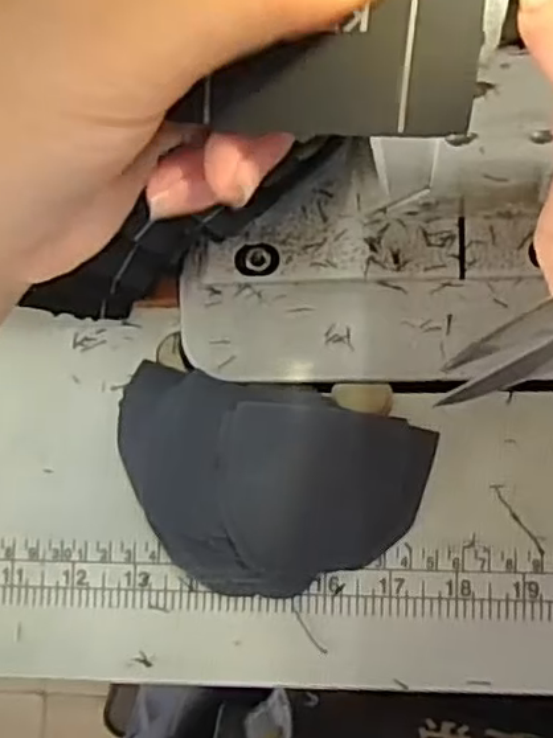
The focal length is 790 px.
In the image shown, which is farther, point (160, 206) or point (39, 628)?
point (39, 628)

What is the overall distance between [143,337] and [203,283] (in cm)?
3.5

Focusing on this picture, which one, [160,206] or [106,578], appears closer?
[160,206]

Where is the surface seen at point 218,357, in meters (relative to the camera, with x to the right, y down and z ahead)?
(-0.022, -0.003, 0.324)

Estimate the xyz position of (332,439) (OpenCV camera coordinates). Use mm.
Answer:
(22, 28, 300)

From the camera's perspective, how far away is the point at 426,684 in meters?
0.288

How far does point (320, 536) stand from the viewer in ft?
0.987

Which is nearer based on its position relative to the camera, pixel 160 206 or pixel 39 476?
pixel 160 206

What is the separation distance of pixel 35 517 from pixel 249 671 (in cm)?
10.7

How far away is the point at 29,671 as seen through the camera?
1.041 ft

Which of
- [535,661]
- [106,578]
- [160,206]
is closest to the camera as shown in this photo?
[160,206]

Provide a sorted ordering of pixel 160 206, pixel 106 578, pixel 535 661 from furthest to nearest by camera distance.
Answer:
pixel 106 578
pixel 535 661
pixel 160 206

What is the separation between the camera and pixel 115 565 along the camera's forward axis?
0.321 metres

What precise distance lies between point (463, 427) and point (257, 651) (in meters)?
0.119

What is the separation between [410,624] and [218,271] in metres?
0.156

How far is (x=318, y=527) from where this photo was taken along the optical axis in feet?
0.987

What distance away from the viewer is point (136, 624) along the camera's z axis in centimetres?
31.4

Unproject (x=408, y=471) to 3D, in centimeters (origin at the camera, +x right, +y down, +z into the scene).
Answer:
(5.1, 4.0, 30.2)

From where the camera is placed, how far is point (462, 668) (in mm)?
288

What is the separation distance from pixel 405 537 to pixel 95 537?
0.124 m

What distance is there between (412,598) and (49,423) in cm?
16.4

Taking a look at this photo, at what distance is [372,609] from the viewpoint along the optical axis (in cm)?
29.9

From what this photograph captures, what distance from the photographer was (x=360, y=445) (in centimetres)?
30.1
